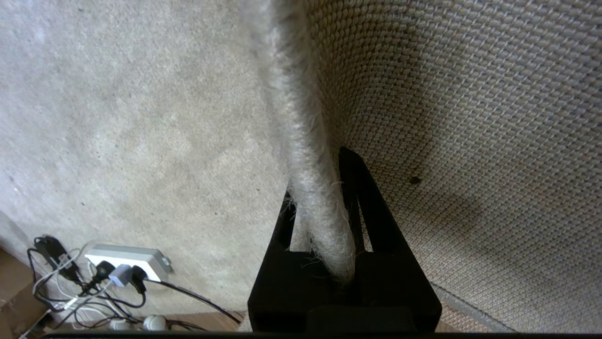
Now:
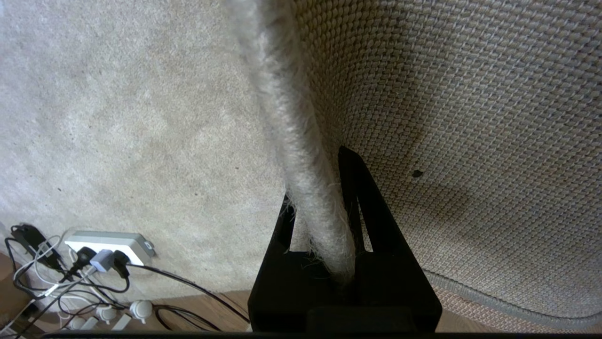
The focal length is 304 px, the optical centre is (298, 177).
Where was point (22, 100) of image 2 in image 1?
[55, 119]
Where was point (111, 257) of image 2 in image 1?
[129, 272]
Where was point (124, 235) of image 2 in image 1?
[142, 250]
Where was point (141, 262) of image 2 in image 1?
[158, 278]
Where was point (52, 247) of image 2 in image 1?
[72, 260]
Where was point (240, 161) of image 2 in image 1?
[261, 183]
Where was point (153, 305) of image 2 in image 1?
[166, 320]
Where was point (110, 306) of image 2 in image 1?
[124, 319]
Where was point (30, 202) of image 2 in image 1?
[54, 215]
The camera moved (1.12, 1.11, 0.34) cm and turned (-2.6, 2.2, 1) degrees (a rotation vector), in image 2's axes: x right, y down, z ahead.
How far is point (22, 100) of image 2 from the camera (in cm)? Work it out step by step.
In image 1: (55, 119)
Lens distortion: small
Corrected for the turn = (55, 119) rotated by (2.6, -2.2, -1) degrees = (32, 107)
Disparity in x = 32 - 22 = 10 px
Pixels from centre = 32 - 298 = -266 px
Depth = (focal length * move right - pixels from centre * move ahead) / disparity = (304 * 1.12 - (-266) * 0.34) / 10 = (340.48 - (-90.44)) / 10 = 430.92 / 10 = 43.1 cm
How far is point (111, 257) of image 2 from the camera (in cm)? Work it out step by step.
In image 1: (129, 272)
Lens distortion: small
Corrected for the turn = (129, 272) rotated by (2.6, -2.2, -1) degrees = (117, 262)
Disparity in x = 117 - 111 = 6 px, too small to triangulate
Estimated depth ≈ 56.7 cm
